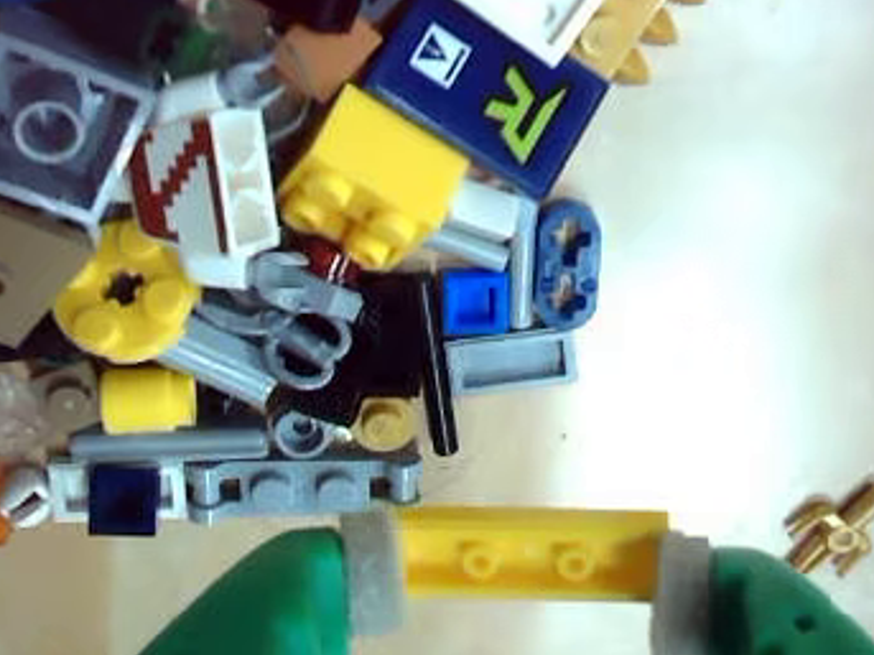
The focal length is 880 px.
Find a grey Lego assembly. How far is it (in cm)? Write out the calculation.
Position in the image: (49, 123)
Edges: (17, 200), (83, 46)
Apparent size = √((83 - 17)² + (200 - 46)²) = 168 px
True size ≈ 1.7 cm
Distance from the camera = focal length · true size / apparent size = 880 · 1.7 / 168 = 8.9 cm
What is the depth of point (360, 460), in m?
0.118
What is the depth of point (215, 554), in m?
0.127
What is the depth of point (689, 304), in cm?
11.5
